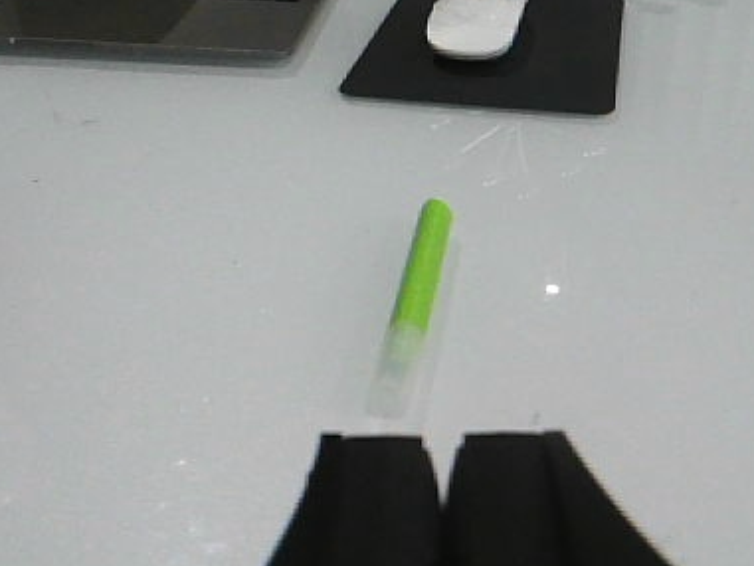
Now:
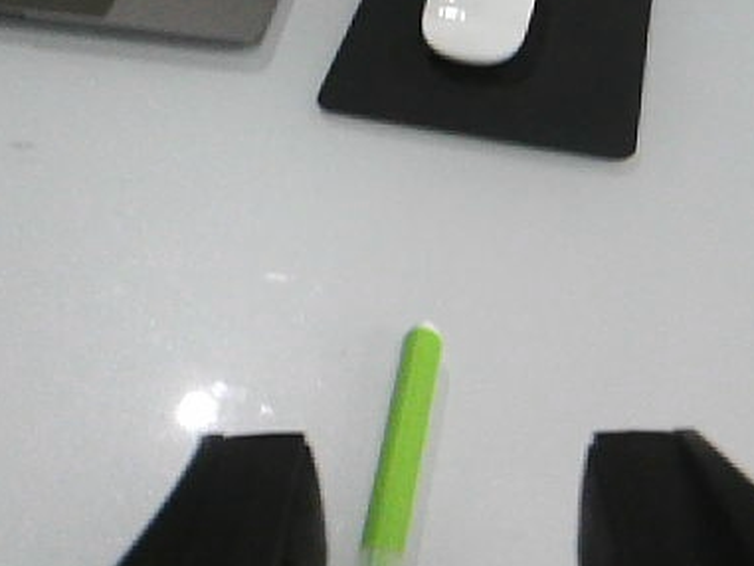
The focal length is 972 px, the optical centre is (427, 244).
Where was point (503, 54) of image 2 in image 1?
[495, 49]
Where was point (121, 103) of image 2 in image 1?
[172, 95]
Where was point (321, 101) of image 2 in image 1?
[342, 90]
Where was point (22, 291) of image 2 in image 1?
[89, 202]
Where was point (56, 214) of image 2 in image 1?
[117, 158]
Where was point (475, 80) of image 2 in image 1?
[473, 73]
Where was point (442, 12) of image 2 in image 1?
[442, 24]
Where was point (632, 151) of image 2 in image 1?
[611, 108]
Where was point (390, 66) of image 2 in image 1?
[400, 67]
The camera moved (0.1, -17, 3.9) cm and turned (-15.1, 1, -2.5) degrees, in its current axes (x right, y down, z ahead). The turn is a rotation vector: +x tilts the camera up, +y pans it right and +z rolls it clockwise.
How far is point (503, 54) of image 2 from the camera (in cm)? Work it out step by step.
Match in image 1: (495, 49)
Lens distortion: small
With the camera's turn undone = (495, 49) rotated by (15.1, -1, 2.5) degrees = (499, -236)
Shift in y = -236 - 54 = -290 px
Pixels from centre = -236 - 244 = -480 px
Depth = (focal length * move down - pixels from centre * move ahead) / shift = (972 * (-17) - (-480) * 3.9) / (-290) = (-16524 - (-1872)) / (-290) = -14652 / (-290) = 50.5 cm
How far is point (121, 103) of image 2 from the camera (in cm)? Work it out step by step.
Match in image 1: (172, 95)
Lens distortion: small
With the camera's turn undone = (172, 95) rotated by (15.1, -1, 2.5) degrees = (145, -199)
Shift in y = -199 - 103 = -302 px
Pixels from centre = -199 - 244 = -443 px
Depth = (focal length * move down - pixels from centre * move ahead) / shift = (972 * (-17) - (-443) * 3.9) / (-302) = (-16524 - (-1727.7)) / (-302) = -14796.3 / (-302) = 49.0 cm
